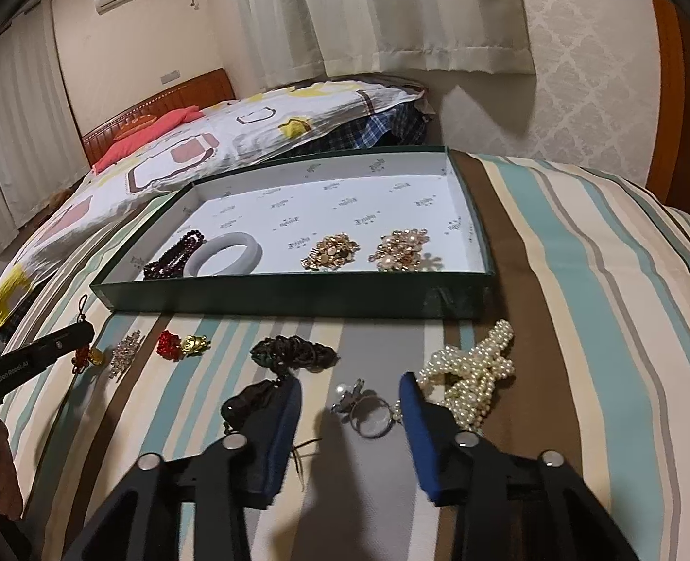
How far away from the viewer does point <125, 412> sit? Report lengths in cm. 14.2 cm
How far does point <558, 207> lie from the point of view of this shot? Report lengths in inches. 9.2 in
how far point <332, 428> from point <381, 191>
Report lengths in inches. 9.2 in
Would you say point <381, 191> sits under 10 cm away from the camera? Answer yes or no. no
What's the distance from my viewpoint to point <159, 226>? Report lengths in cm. 30.7 cm
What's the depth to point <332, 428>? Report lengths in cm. 12.4 cm
